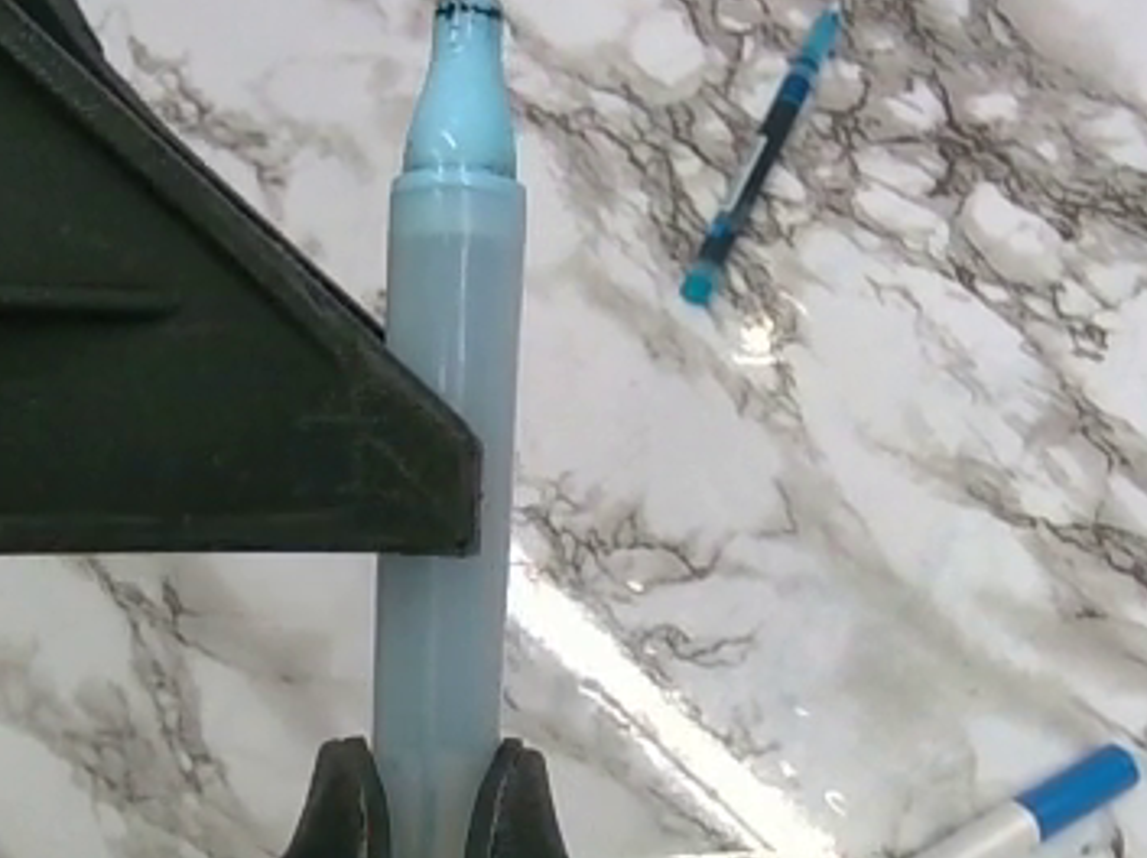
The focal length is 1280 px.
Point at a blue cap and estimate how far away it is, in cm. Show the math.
Position in the image: (1109, 771)
Opposite edges: (1035, 816), (1133, 759)
Span in pixels = √((1133 - 1035)² + (816 - 759)²) = 113 px
Physical span ≈ 2.9 cm
Depth = focal length · physical span / span in pixels = 1280 · 2.9 / 113 = 32.8 cm
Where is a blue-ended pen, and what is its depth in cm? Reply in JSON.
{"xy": [820, 47], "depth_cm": 41.9}
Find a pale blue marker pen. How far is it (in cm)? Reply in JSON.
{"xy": [459, 203], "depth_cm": 12.8}
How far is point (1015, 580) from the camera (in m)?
0.35
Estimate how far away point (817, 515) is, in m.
0.37
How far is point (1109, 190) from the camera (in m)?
0.39
